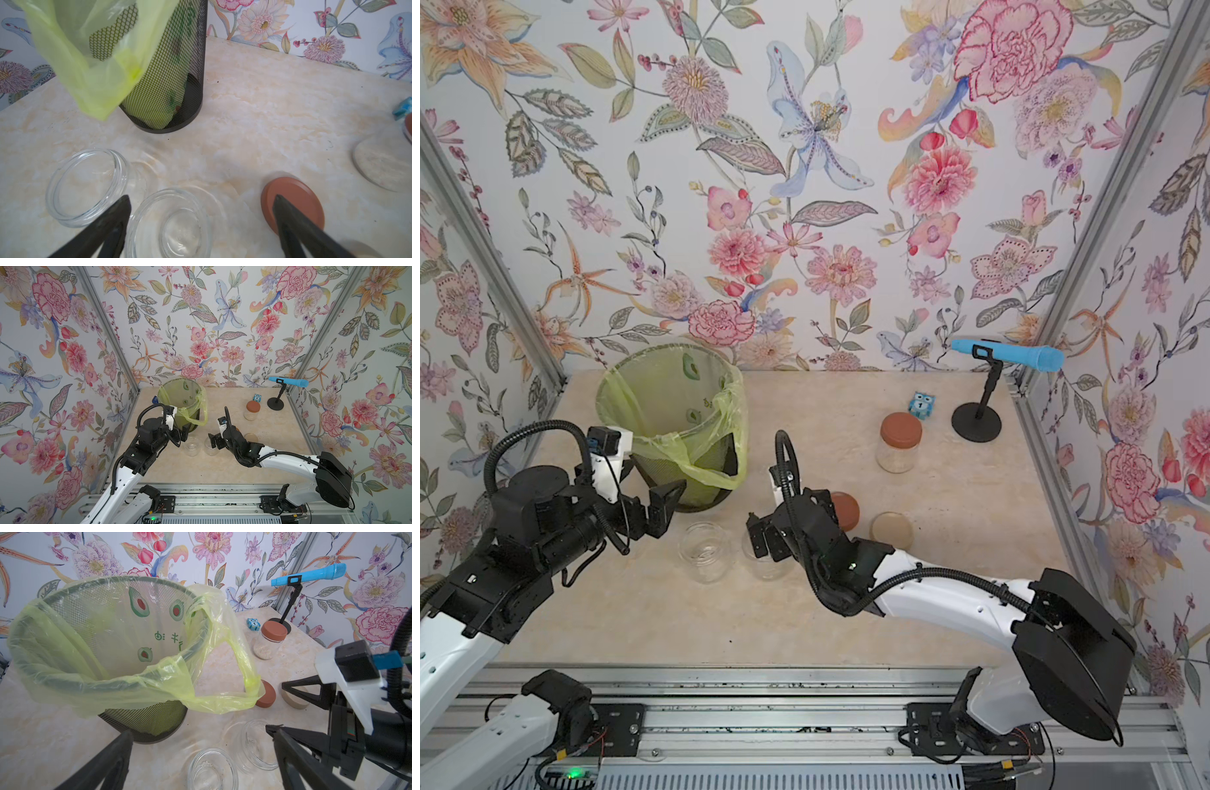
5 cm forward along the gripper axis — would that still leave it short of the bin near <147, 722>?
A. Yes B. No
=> A
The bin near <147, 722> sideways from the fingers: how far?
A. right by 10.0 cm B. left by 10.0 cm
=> B
